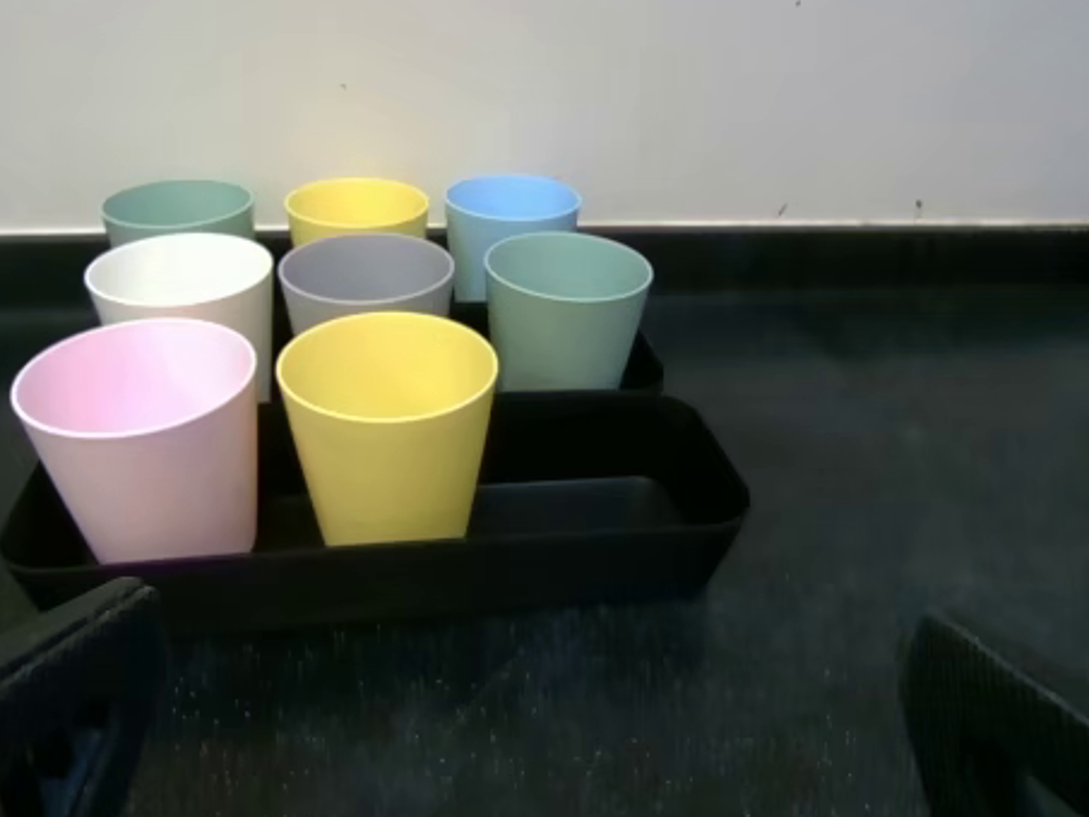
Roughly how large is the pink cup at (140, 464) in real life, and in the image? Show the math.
Physical size ≈ 8.4 cm
Endpoints: (128, 323), (148, 558)
Size in pixels = √((148 - 128)² + (558 - 323)²) = 236 px
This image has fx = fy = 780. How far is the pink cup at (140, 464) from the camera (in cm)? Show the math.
Distance from the camera = focal length · physical size / size in pixels = 780 · 8.4 / 236 = 27.8 cm
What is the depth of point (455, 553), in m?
0.27
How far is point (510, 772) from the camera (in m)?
0.24
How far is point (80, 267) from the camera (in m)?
0.46
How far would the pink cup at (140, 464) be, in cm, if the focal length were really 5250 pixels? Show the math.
Distance from the camera = focal length · physical size / size in pixels = 5250 · 8.4 / 236 = 186.9 cm
